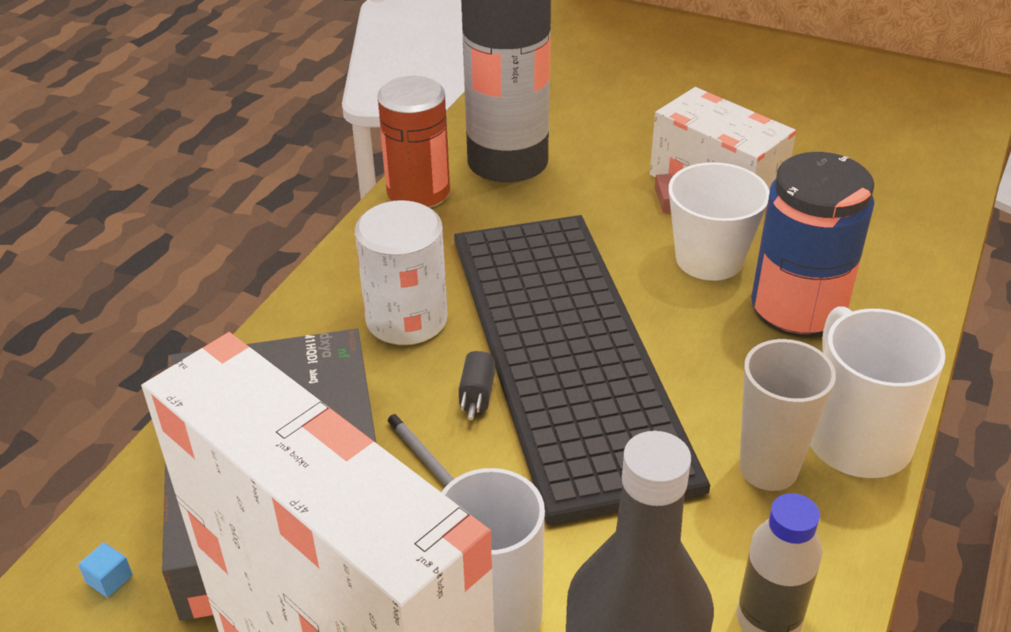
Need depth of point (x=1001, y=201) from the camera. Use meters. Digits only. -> 2.355
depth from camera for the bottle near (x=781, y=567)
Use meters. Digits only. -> 0.727
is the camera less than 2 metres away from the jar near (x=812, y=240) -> yep
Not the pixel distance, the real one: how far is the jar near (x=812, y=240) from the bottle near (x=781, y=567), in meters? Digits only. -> 0.320
